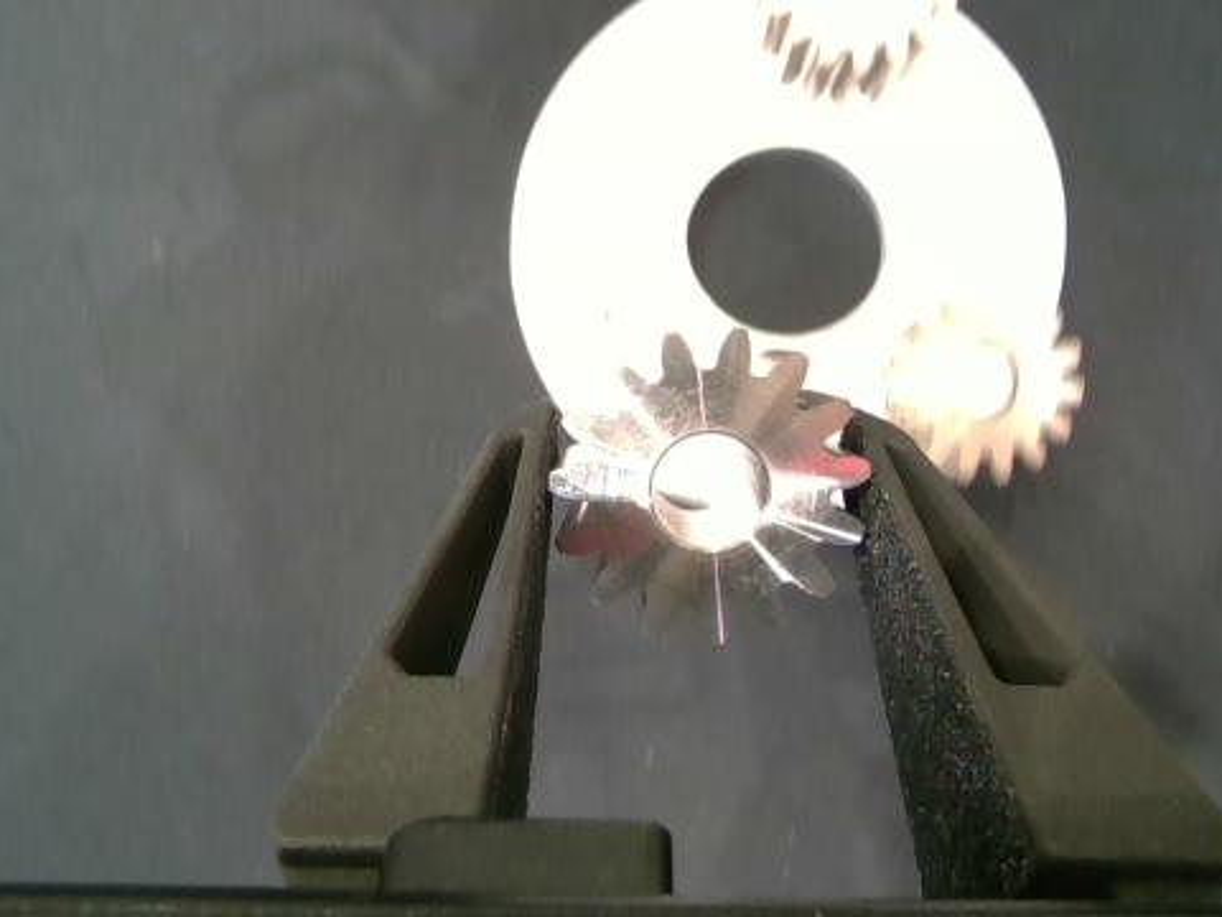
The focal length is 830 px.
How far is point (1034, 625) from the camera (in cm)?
8.3
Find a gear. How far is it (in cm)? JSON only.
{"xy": [981, 378], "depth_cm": 18.2}
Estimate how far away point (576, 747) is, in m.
0.223
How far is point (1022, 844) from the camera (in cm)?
6.6
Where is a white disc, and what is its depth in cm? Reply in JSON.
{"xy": [670, 103], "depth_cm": 20.9}
